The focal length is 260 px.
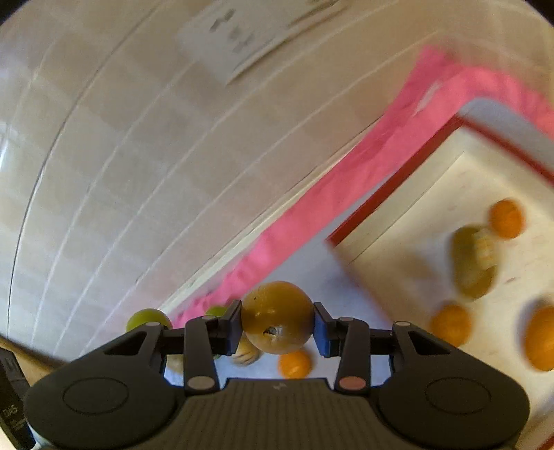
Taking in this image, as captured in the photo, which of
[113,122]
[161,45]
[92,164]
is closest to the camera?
[161,45]

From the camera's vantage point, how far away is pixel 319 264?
1.076ft

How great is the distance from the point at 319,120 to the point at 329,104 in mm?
26

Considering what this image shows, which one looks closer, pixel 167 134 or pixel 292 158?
pixel 167 134

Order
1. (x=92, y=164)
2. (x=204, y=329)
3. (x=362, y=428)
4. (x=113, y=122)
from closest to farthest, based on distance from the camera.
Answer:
(x=362, y=428)
(x=204, y=329)
(x=113, y=122)
(x=92, y=164)

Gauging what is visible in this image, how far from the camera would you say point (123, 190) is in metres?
0.281

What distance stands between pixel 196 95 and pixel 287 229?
216 mm

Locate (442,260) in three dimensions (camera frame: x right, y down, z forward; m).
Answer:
(0.176, 0.017, 0.238)

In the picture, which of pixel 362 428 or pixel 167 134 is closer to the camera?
pixel 362 428

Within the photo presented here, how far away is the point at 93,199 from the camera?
0.884 ft

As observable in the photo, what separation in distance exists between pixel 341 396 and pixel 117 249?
38.5cm

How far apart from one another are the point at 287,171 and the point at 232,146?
88 mm

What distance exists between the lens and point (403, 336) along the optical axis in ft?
0.252

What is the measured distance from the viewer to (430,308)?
8.93 inches

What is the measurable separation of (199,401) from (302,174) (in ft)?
1.125

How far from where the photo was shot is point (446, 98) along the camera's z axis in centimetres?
26.3

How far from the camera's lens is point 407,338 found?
0.244 feet

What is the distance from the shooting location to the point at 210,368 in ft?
0.205

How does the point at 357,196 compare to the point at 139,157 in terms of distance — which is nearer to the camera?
the point at 139,157

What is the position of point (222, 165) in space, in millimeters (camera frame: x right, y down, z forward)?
(-70, -99, 310)

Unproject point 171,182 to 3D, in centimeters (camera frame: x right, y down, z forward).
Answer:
(-13.4, -7.8, 30.0)

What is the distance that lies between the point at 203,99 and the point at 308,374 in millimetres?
332

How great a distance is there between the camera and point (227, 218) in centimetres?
37.3
